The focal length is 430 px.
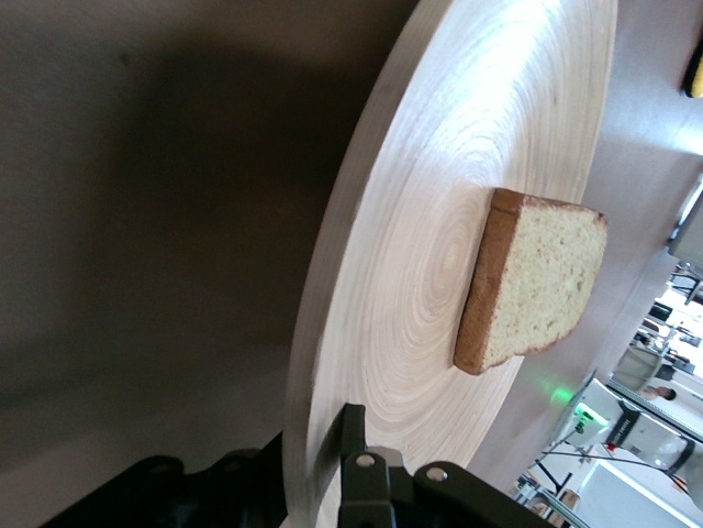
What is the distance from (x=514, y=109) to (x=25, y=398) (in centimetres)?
22.5

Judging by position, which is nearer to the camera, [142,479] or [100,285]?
[142,479]

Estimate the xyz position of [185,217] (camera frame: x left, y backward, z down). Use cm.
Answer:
(5.5, -13.9, -1.7)

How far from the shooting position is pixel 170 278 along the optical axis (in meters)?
0.145

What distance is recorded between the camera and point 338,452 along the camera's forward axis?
140 millimetres

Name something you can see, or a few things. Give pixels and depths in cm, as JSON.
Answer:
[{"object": "plate", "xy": [417, 276], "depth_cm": 19.9}, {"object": "bread", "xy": [533, 276], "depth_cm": 25.6}]

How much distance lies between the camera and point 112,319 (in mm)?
136

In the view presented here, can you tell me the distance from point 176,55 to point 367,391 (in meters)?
0.138

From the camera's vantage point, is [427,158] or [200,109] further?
[427,158]

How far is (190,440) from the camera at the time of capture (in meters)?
0.187

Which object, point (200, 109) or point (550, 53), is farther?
point (550, 53)

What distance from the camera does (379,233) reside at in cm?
15.0

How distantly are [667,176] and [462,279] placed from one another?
664 millimetres

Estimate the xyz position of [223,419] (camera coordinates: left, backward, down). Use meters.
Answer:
(0.060, -0.195, 0.069)

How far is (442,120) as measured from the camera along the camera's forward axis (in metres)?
0.169

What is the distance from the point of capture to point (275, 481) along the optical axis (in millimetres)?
110

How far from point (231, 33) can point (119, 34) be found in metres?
0.031

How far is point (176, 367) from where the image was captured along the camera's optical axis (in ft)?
0.536
